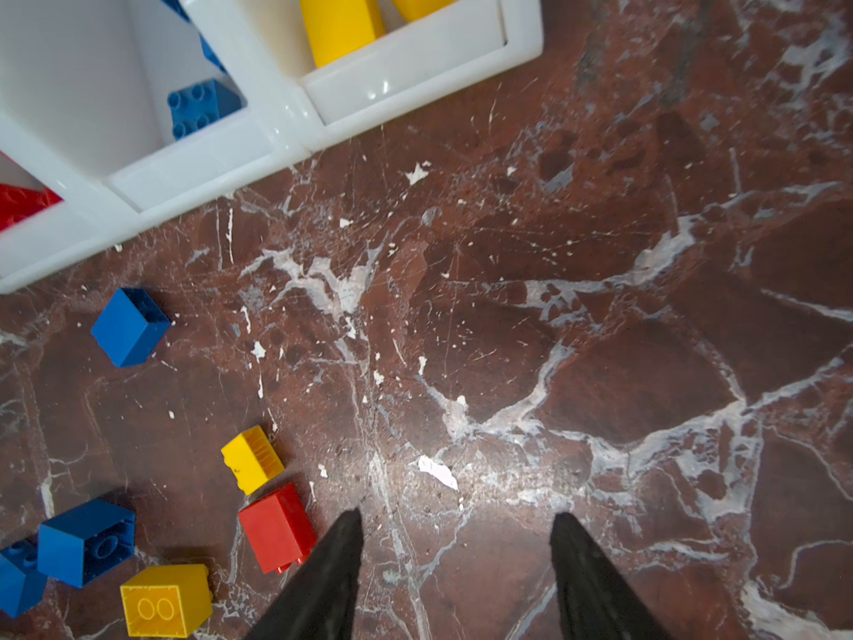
Question: With the camera turning rightward, would whatever is at the centre of the current view leave the shot later or earlier than the white three-part container at <68, 70>?
Answer: Later

Question: If a horizontal line swept down the image from its top edge, which would it touch first, the small yellow lego at <168, 598> or the blue lego at <129, 329>?
Answer: The blue lego

